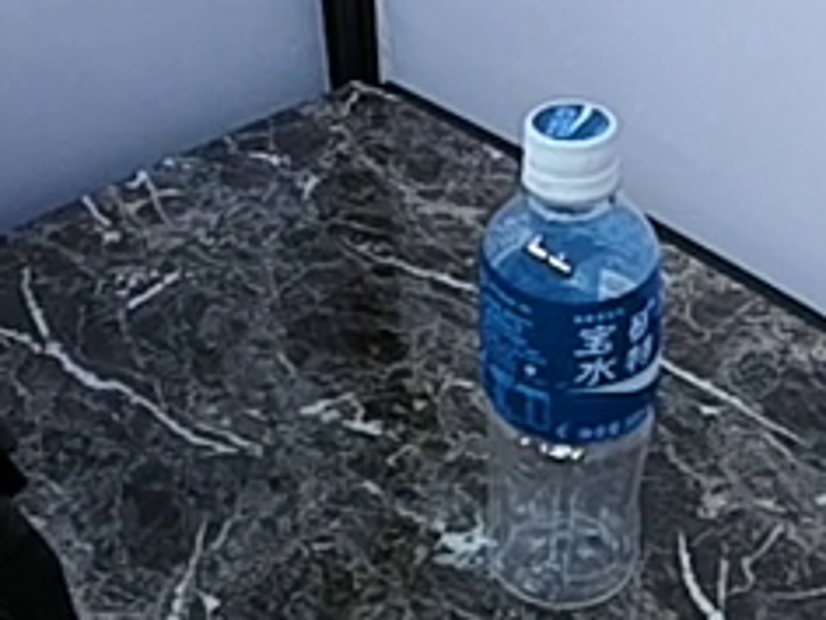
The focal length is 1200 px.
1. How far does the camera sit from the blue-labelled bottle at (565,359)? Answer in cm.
about 39.9cm
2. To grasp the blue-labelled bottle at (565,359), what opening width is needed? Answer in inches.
about 2.5in
